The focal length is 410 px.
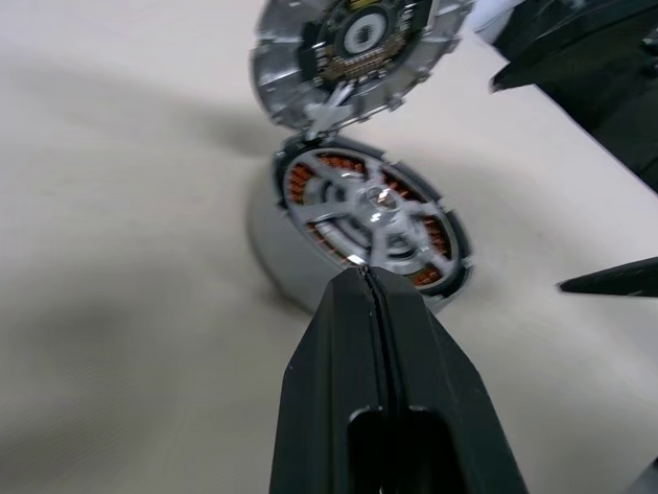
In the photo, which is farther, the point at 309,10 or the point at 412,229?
the point at 412,229

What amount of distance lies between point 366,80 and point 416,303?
0.13 meters

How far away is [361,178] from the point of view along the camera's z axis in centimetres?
18.5

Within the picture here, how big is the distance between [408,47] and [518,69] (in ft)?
0.15

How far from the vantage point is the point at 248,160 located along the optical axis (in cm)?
19.4

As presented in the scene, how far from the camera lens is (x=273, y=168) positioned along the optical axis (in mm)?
158

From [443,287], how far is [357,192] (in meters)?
0.05

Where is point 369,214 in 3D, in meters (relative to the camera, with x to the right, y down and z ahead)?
(0.016, -0.013, 0.166)

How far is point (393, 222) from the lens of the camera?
16.9cm

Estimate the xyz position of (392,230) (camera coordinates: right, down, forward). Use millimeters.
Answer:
(25, -7, 166)

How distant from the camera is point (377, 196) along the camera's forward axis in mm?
177

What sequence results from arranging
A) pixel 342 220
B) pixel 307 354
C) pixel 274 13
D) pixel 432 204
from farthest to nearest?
pixel 432 204 > pixel 342 220 > pixel 274 13 > pixel 307 354

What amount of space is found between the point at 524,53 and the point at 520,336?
0.13 m

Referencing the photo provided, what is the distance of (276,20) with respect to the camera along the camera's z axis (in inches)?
4.87

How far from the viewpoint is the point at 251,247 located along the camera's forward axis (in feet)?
0.53

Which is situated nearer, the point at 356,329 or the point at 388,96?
the point at 356,329

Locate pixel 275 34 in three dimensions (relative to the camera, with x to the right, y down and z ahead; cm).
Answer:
(-1.7, -6.6, 12.8)

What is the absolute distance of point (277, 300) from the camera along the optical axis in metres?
0.15

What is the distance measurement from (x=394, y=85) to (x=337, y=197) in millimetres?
61

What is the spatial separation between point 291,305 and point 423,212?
0.08 m

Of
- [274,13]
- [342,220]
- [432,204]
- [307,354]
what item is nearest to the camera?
[307,354]

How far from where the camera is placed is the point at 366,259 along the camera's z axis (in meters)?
0.15

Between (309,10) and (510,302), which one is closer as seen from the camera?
(309,10)
